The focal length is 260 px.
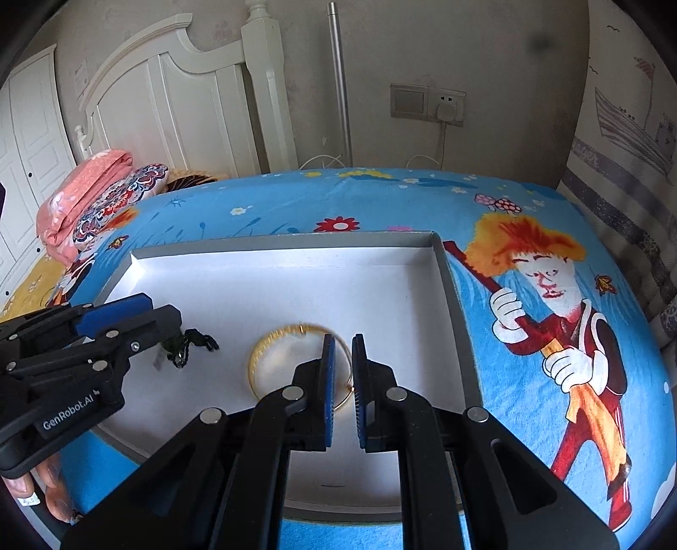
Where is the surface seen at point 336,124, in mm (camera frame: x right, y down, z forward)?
(-11, -405, 594)

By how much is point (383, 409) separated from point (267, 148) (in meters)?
0.715

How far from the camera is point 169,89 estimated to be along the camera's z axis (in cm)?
54.7

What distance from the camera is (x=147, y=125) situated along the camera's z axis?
2.188 feet

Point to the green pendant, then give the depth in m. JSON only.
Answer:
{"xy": [175, 345], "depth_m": 0.156}

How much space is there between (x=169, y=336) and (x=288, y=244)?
0.109 metres

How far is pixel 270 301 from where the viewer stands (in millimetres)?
182

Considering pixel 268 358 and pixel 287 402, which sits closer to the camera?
pixel 287 402

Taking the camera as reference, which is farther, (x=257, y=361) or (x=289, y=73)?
(x=289, y=73)

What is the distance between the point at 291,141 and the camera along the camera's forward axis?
0.636 m

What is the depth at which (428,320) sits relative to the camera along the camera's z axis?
160 millimetres

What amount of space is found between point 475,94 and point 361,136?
12.36 inches

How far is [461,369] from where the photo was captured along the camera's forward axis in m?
0.120

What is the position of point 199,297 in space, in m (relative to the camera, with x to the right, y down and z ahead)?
(-0.114, 0.014, 0.189)

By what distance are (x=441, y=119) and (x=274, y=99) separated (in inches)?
16.10

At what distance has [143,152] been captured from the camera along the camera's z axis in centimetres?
76.6

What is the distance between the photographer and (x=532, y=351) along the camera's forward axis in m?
0.138

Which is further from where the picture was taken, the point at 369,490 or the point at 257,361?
the point at 257,361
